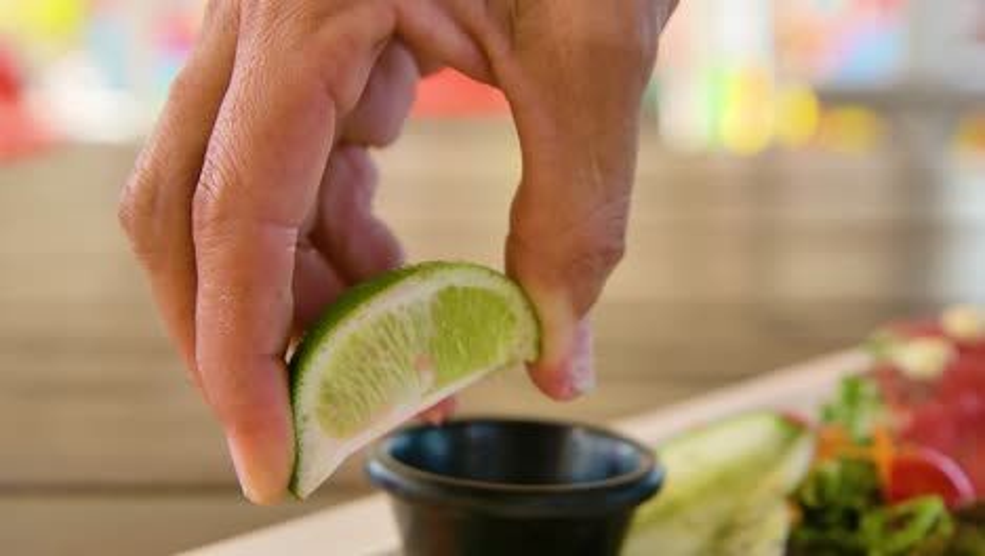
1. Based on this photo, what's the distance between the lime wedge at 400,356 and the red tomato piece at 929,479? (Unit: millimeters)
approx. 153 mm
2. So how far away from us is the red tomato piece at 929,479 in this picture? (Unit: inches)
approx. 20 in
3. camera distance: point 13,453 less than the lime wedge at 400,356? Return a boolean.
false
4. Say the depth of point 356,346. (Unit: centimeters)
approx. 40 cm
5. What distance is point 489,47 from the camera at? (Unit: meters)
approx. 0.39 m
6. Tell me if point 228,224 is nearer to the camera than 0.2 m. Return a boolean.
false
